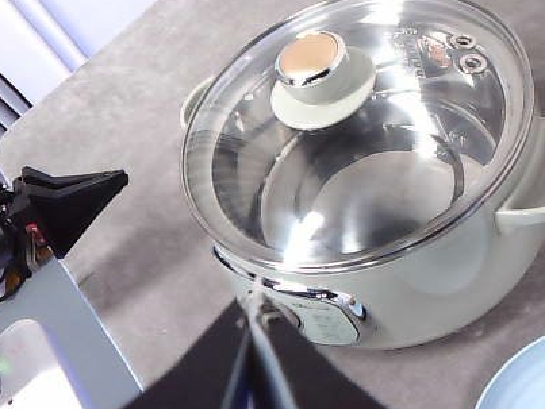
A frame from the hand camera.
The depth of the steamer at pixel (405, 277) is 36 centimeters.
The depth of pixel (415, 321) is 39 centimeters.
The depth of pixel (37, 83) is 173 centimeters.
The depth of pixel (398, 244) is 34 centimeters.
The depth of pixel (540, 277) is 44 centimeters.
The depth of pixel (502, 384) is 39 centimeters.
